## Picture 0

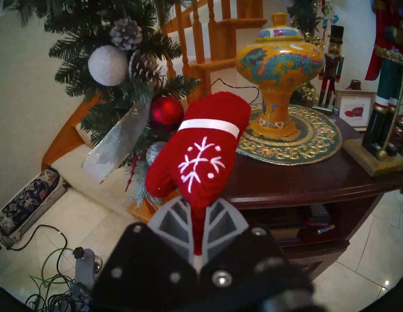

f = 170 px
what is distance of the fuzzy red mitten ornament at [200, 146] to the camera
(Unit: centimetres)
10.8 centimeters.

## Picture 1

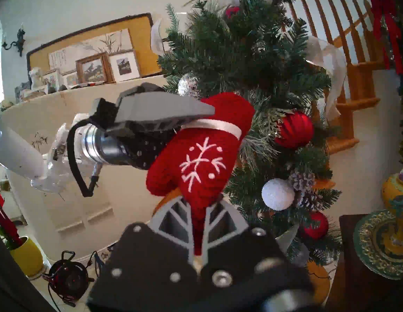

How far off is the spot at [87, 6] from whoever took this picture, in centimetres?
136.7 centimeters.

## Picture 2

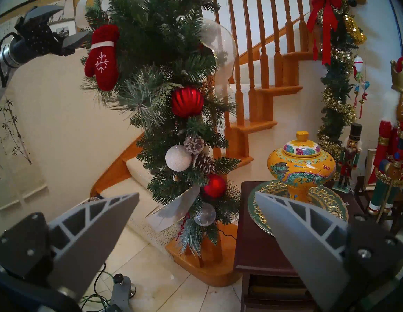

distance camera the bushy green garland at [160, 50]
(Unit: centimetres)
34.7 centimeters.

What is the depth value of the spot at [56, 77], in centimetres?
115.8 centimeters.

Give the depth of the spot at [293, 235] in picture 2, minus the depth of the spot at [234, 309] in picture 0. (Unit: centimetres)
3.0 centimeters.

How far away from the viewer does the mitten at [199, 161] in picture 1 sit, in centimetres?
10.2 centimeters.

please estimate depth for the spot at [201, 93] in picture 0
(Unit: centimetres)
89.9 centimeters.

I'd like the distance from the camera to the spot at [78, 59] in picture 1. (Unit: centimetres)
142.4 centimeters.

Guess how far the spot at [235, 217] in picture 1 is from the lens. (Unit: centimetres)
8.6 centimeters.

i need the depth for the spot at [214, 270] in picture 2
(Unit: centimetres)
81.1 centimeters.

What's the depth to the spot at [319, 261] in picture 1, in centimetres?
43.2 centimeters.

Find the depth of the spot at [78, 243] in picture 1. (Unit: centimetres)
127.9 centimeters.

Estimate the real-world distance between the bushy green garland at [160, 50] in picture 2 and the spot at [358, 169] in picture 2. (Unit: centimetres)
137.0 centimeters.

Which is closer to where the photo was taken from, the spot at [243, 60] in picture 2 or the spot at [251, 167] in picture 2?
The spot at [243, 60] in picture 2.

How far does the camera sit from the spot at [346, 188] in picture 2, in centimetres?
44.9 centimeters.

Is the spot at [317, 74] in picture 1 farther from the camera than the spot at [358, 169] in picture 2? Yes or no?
No.

